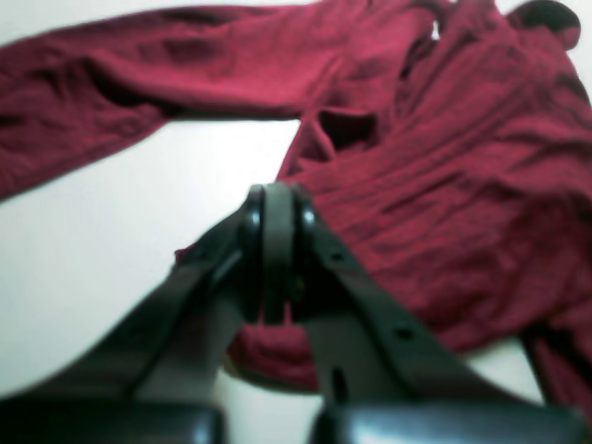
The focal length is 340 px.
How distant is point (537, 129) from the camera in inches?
9.08

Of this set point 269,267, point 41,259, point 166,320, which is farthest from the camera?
point 41,259

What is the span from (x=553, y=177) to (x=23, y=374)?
323 millimetres

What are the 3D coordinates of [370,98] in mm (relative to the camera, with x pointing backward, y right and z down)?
(-231, 49, -83)

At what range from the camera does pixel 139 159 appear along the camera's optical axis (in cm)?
20.3

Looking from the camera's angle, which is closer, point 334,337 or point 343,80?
point 334,337

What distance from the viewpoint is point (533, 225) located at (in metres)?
0.212

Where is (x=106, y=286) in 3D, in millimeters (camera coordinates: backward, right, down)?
(-178, -106, 36)

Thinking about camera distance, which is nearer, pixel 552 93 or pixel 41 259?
pixel 41 259

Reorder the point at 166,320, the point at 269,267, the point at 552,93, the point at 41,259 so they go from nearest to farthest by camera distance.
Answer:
the point at 166,320
the point at 269,267
the point at 41,259
the point at 552,93

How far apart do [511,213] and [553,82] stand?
113 millimetres

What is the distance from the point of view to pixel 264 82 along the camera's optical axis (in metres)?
0.227

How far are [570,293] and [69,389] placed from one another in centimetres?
25.3

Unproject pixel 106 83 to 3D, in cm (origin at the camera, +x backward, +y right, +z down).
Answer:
(-20.8, -12.3, -9.0)

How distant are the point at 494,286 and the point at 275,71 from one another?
7.57 inches

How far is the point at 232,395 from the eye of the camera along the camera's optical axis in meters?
0.173

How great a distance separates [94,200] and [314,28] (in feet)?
0.627

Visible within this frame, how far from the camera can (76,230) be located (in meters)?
0.184

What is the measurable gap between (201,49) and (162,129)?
6.4cm

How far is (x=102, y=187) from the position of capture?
0.194 m

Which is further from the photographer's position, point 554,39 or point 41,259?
point 554,39

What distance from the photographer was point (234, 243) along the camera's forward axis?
9.1 cm

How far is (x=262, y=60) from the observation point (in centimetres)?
23.2
